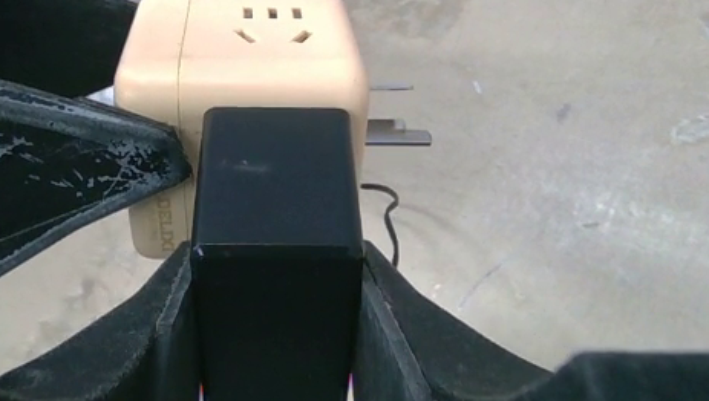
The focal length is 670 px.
[request] distance camera pixel (322, 222)
(in cm)
[reply] 11.6 cm
[request] what depth is pixel (608, 52) at
(in cm)
[reply] 34.8 cm
[request] Using depth, how far is pixel (608, 52) from pixel (290, 74), in cm?
[reply] 25.4 cm
[request] Find the depth of pixel (198, 340). (in cm)
[reply] 12.1 cm
[request] In this picture, how far from the camera is pixel (290, 74), in cm?
[reply] 14.4 cm
[request] Do you think pixel (329, 371) or pixel (665, 273) is closer to the camera?
[reply] pixel (329, 371)
[request] How far from the camera would you say pixel (506, 43) is, in cm?
[reply] 38.2 cm
[request] How far apart, point to point, are pixel (506, 43) and pixel (322, 222), in cm?
[reply] 29.7 cm
